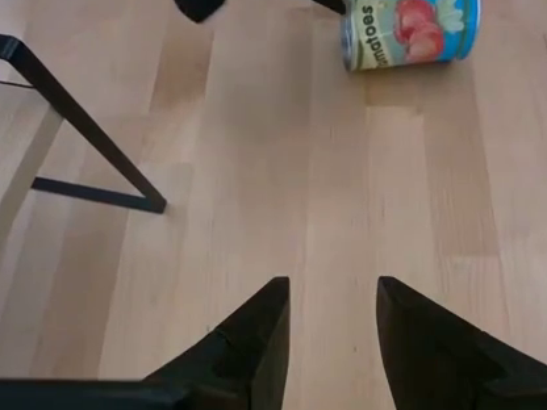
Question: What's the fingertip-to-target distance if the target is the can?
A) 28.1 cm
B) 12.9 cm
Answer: A

